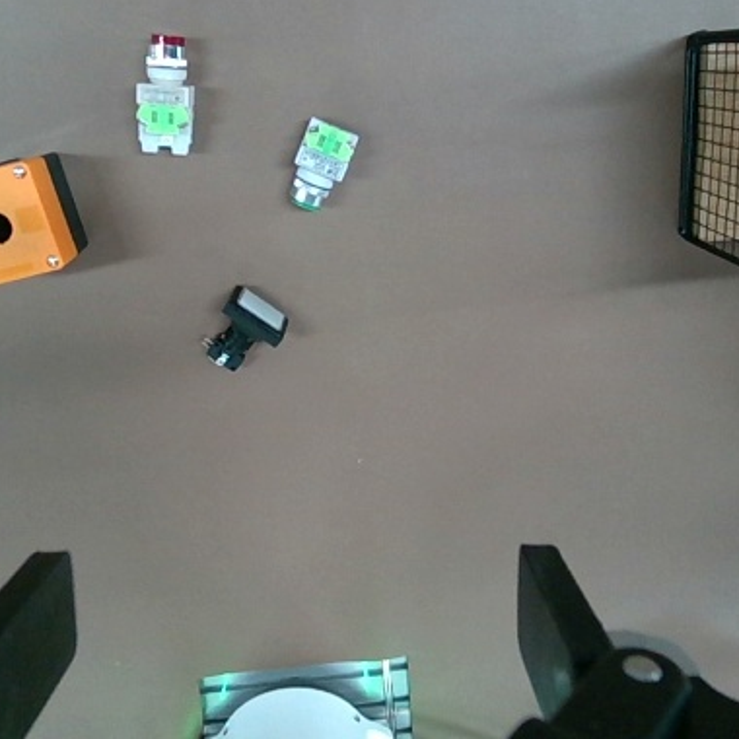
Query: In the wrist view, how should the gripper be shifted to sit in line with the orange box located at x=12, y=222 (cm)? Reply in plain English.
Result: Shift 22.0 centimetres left and 7.1 centimetres up.
Query: Estimate how much forward motion is left before the fingertips come level with the orange box. In cm, please. Reply in plain English.
Result: Roughly 35.7 centimetres.
